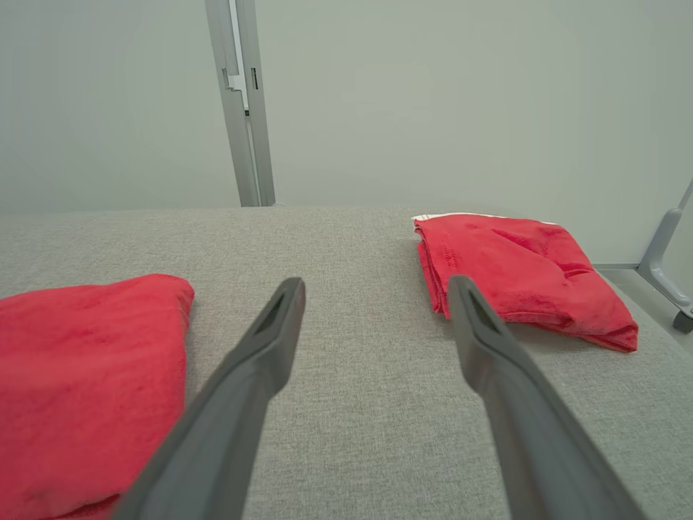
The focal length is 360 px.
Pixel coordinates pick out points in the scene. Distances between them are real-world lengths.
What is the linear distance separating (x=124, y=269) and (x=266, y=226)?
14.6 cm

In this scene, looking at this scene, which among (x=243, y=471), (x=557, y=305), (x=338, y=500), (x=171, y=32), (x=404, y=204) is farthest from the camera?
(x=404, y=204)

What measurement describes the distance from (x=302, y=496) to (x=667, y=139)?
99.7 cm

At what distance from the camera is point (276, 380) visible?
8.3 centimetres

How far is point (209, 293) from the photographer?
299 mm

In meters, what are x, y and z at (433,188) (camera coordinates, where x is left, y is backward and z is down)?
(-0.195, -0.782, -0.158)

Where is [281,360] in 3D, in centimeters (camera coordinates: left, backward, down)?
(1.5, -8.2, 2.3)

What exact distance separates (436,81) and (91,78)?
2.058ft

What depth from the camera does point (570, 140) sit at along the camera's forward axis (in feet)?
2.392

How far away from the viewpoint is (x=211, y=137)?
2.289 feet

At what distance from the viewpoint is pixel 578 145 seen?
2.416 feet

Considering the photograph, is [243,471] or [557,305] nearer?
[243,471]

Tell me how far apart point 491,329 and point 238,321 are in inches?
8.75

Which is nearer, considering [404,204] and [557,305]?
[557,305]

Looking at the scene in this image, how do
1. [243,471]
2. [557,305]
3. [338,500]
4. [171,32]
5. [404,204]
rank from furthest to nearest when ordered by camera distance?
[404,204], [171,32], [557,305], [338,500], [243,471]

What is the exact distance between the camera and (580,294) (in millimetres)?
249

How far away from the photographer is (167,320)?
0.766ft

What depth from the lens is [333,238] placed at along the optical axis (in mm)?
385

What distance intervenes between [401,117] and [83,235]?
0.566m

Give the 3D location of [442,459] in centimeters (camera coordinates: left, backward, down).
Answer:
(-5.4, -19.3, 11.2)

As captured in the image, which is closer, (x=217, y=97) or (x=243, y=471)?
(x=243, y=471)

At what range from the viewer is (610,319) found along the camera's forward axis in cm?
24.8

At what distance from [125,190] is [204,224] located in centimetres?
44.6
